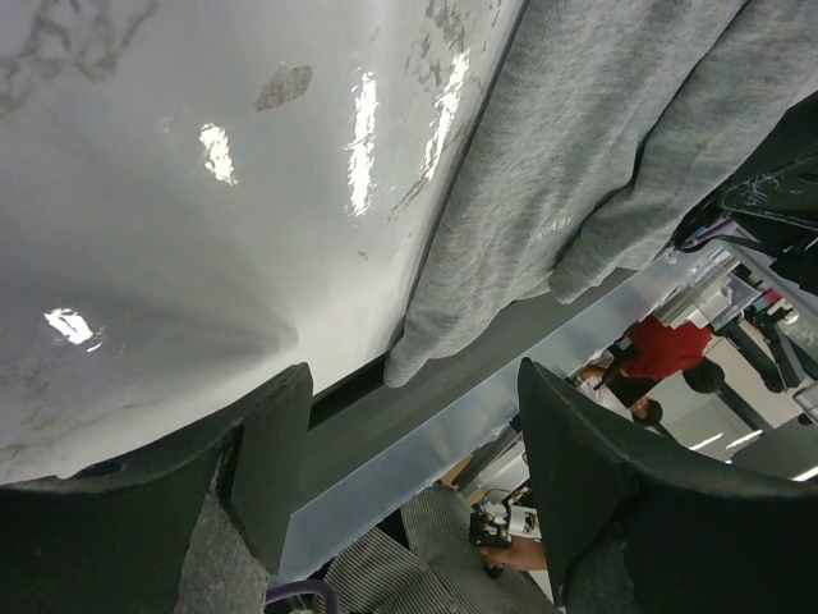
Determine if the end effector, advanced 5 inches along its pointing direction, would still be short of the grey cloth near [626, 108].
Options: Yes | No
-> No
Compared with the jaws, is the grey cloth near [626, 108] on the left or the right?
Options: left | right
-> right
